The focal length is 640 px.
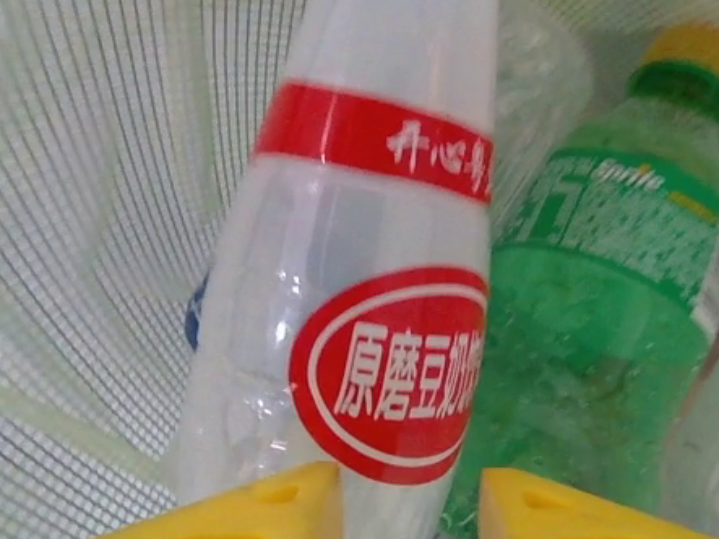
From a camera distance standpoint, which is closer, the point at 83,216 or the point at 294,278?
the point at 294,278

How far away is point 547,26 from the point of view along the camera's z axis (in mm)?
168

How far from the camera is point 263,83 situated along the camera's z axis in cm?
16.9

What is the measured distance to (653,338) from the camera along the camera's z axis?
0.137 meters

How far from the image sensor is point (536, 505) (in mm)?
81

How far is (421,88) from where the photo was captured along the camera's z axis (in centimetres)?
9.9

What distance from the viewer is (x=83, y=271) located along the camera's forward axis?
0.501 feet

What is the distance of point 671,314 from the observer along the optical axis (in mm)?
137

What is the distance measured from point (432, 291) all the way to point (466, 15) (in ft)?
0.153

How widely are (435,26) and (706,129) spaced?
10.1 cm

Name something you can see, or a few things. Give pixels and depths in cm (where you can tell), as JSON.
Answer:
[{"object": "white bottle", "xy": [377, 263], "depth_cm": 9.6}, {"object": "green bottle", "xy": [620, 280], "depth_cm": 13.8}, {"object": "mesh wall", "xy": [36, 182]}]

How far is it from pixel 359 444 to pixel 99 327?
89 mm

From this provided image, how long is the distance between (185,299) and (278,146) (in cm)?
9.1

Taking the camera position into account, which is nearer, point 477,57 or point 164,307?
point 477,57

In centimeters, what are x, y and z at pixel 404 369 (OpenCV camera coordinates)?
(0.7, 1.5, 9.9)

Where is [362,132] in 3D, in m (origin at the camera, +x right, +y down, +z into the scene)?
(0.001, -0.021, 0.098)

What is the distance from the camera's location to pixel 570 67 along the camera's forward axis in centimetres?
17.1

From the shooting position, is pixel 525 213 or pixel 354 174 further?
pixel 525 213
